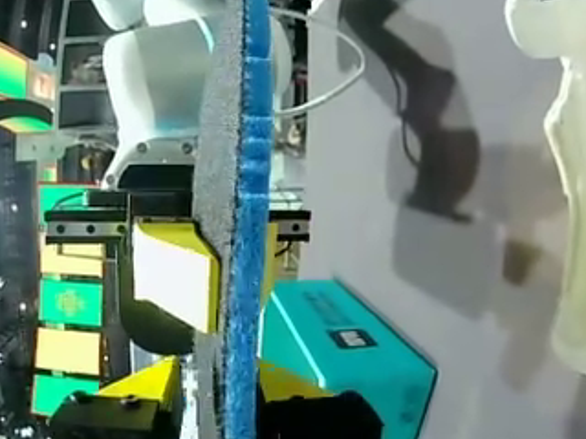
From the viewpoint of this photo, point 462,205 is 15 inches away.
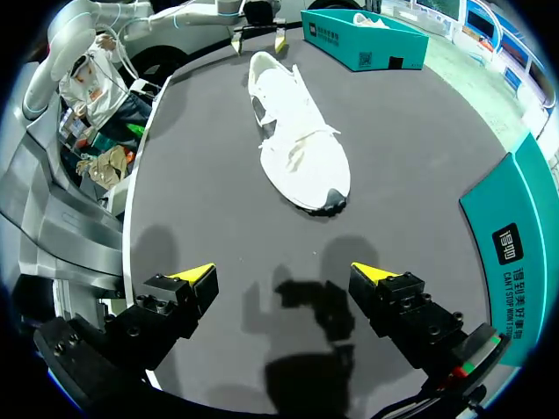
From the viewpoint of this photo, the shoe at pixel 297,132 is 8 inches away.
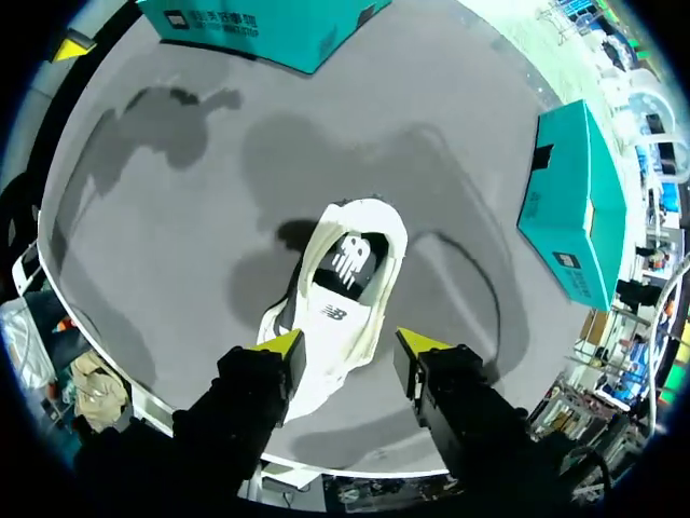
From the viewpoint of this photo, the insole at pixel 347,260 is 9 inches away.
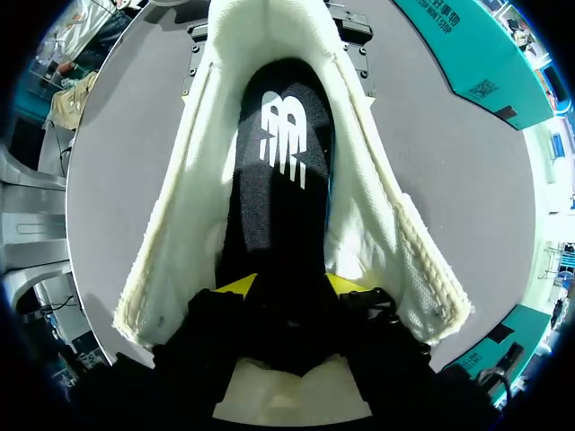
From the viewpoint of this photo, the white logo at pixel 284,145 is 4 inches away.
